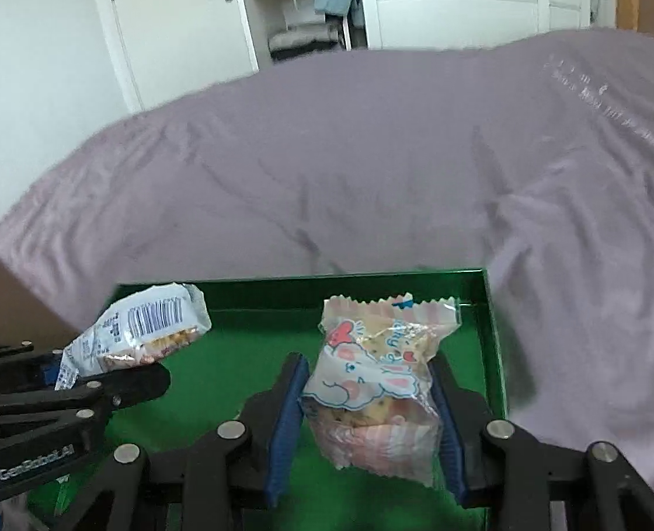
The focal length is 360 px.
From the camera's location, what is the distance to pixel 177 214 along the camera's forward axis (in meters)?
0.389

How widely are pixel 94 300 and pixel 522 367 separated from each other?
383 millimetres

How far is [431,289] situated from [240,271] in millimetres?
154

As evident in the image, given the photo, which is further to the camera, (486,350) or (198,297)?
(486,350)

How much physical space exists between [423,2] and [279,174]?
3.815 feet

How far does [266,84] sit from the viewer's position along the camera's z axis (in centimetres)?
79.1

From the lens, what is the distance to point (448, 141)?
1.256 feet

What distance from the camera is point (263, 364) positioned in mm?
234

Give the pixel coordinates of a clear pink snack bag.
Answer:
[375,380]

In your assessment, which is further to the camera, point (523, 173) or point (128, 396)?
point (523, 173)

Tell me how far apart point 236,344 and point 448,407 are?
0.195 metres

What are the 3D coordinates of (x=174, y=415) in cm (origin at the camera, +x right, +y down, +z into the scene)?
(-10.6, 10.1, 21.7)

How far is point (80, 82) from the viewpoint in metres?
1.583

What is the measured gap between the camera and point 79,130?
1634mm

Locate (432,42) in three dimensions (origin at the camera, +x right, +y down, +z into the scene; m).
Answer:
(0.383, -0.859, 1.150)

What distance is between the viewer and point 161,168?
520 mm

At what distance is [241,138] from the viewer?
1.694ft

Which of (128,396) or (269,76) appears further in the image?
(269,76)
